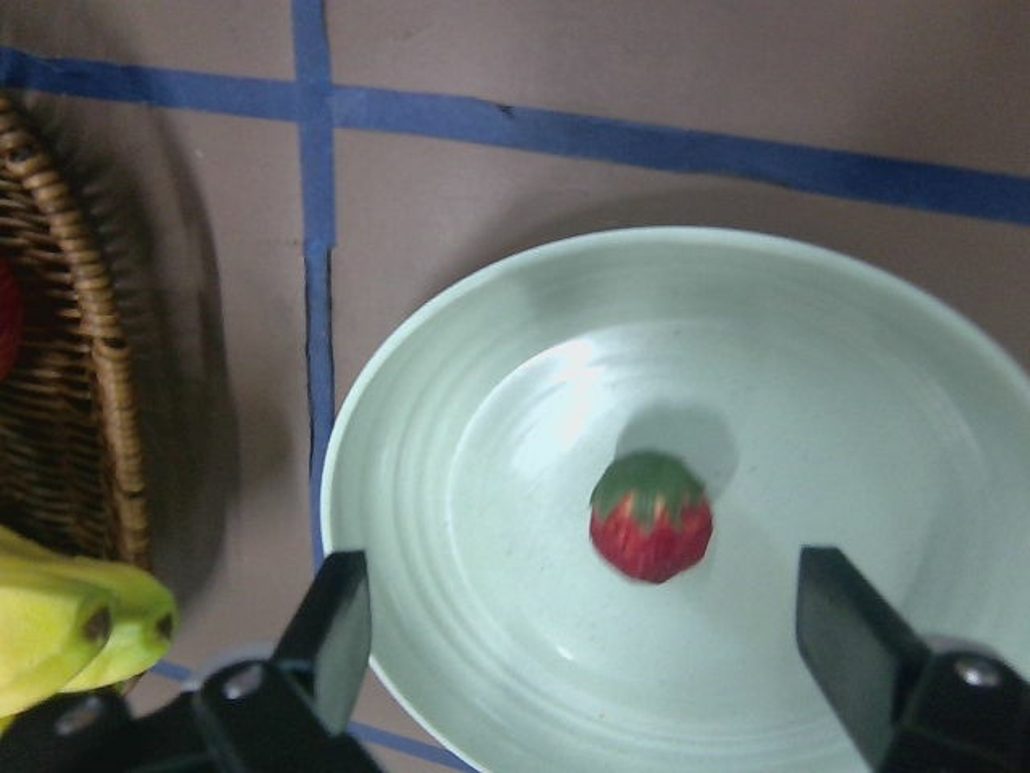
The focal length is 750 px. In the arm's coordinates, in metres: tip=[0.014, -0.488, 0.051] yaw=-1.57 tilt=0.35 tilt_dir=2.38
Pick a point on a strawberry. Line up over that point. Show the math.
Strawberry: pixel (649, 503)
Going straight down, the gripper lands at: (620, 445)
Gap right in the picture ≈ 0.010 m
Gap up in the picture ≈ -0.008 m
Picture right, in the arm's axes = (cos(yaw), sin(yaw)) = (cos(-1.57), sin(-1.57)) = (0.001, -1.000)
Picture up, in the arm's axes = (-sin(yaw), cos(yaw)) = (1.000, 0.001)
Move = gap right × picture right + gap up × picture up = 0.010 × (0.001, -1.000) + (-0.008) × (1.000, 0.001) = (-0.008, -0.010) m
New position = tip + move = (0.014, -0.488) + (-0.008, -0.010) = (0.006, -0.498) m
Distance to move = √((-0.008)² + (-0.010)²) = 0.013 m
Lined up already (within 0.02 m)? 0.013 < 0.02, so yes
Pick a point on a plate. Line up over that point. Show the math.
Plate: pixel (845, 414)
Going straight down, the gripper lands at: (620, 445)
Gap right in the picture ≈ 0.054 m
Gap up in the picture ≈ 0.017 m
Picture right, in the arm's axes = (cos(yaw), sin(yaw)) = (cos(-1.57), sin(-1.57)) = (0.001, -1.000)
Picture up, in the arm's axes = (-sin(yaw), cos(yaw)) = (1.000, 0.001)
Move = gap right × picture right + gap up × picture up = 0.054 × (0.001, -1.000) + 0.017 × (1.000, 0.001) = (0.017, -0.054) m
New position = tip + move = (0.014, -0.488) + (0.017, -0.054) = (0.031, -0.542) m
Distance to move = √(0.017² + (-0.054)²) = 0.057 m
Lined up already (within 0.02 m)? 0.057 ≥ 0.02, so no
